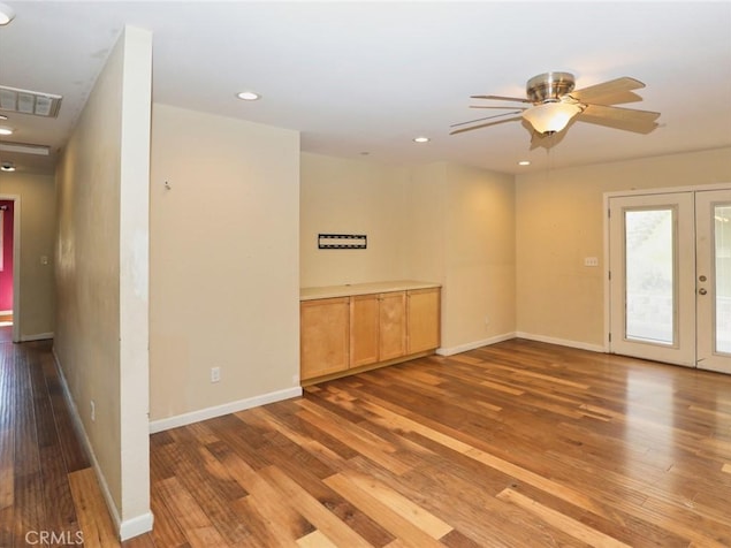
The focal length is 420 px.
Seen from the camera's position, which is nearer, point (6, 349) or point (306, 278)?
point (306, 278)

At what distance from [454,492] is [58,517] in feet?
6.90

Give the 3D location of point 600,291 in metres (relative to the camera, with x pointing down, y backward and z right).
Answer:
(0.24, -5.61, 3.13)

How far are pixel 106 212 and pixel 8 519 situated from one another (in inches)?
64.6

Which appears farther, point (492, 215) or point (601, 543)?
point (492, 215)

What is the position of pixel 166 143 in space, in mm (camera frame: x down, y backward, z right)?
(-993, -3213, -1515)

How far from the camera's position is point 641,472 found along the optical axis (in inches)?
103

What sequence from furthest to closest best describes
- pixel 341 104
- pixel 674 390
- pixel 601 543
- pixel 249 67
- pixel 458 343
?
pixel 458 343 > pixel 674 390 > pixel 341 104 > pixel 249 67 > pixel 601 543

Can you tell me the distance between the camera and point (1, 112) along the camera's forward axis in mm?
3391

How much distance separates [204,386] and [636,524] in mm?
3011

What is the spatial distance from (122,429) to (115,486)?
0.36 meters

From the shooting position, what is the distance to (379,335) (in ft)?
15.7

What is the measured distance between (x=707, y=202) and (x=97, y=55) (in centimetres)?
587

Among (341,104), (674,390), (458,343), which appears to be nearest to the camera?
(341,104)

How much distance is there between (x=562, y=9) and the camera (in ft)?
6.31

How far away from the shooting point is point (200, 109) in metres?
3.31

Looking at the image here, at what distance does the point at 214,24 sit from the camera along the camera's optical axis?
80.6 inches

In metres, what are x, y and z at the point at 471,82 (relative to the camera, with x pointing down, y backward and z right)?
(-1.25, -2.75, 0.69)

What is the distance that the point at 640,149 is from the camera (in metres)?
4.71

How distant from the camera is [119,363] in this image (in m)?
2.03

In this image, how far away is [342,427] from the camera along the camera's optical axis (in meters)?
3.29

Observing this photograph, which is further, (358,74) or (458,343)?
(458,343)

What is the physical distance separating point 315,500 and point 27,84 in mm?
3235
